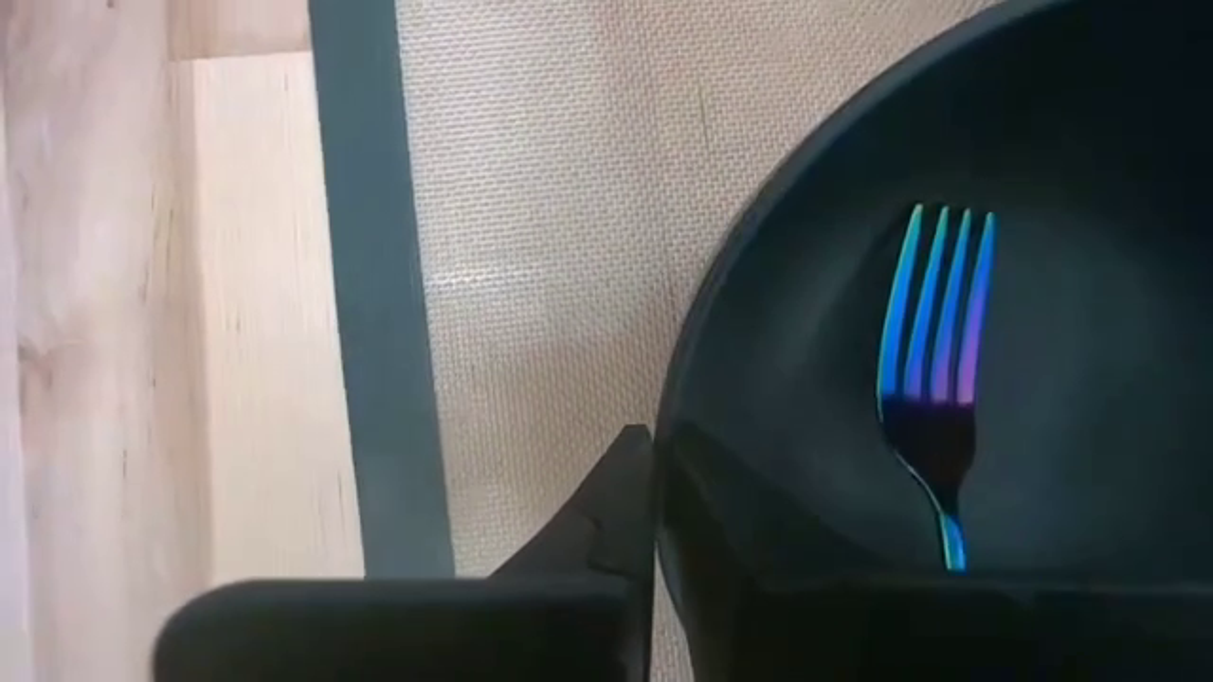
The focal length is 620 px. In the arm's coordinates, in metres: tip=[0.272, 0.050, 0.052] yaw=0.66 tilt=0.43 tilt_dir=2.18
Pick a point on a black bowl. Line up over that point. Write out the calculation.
Black bowl: pixel (1037, 122)
Spot straight below the gripper: (632, 425)
Gap right in the image: about 0.081 m
Gap up in the image: about 0.067 m
Image right, in the arm's axes = (cos(yaw), sin(yaw)) = (cos(0.66), sin(0.66)) = (0.790, 0.613)
Image up, in the arm's axes = (-sin(yaw), cos(yaw)) = (-0.613, 0.790)
Move = gap right * image right + gap up * image up = 0.081 * (0.790, 0.613) + 0.067 * (-0.613, 0.790) = (0.023, 0.103) m
Goal = tip + move = (0.272, 0.050) + (0.023, 0.103) = (0.295, 0.153) m
Distance to move = sqrt(0.023^2 + 0.103^2) = 0.106 m
Lined up before the move (within 0.02 m)? 0.106 >= 0.02, so no
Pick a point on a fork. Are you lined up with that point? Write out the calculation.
Fork: pixel (923, 389)
Spot straight below the gripper: (632, 425)
Gap right in the image: about 0.069 m
Gap up in the image: about 0.011 m
Image right, in the arm's axes = (cos(yaw), sin(yaw)) = (cos(0.66), sin(0.66)) = (0.790, 0.613)
Image up, in the arm's axes = (-sin(yaw), cos(yaw)) = (-0.613, 0.790)
Move = gap right * image right + gap up * image up = 0.069 * (0.790, 0.613) + 0.011 * (-0.613, 0.790) = (0.048, 0.051) m
Goal = tip + move = (0.272, 0.050) + (0.048, 0.051) = (0.320, 0.101) m
Distance to move = sqrt(0.048^2 + 0.051^2) = 0.070 m
Lined up (within 0.02 m)? 0.070 >= 0.02, so no
